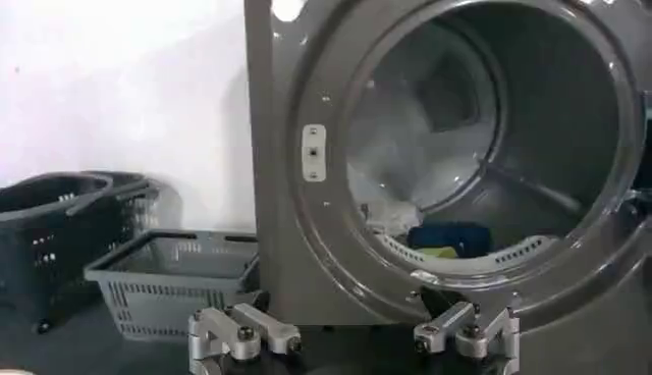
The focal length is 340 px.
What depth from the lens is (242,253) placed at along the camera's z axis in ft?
0.407

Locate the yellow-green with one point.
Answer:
[436,251]
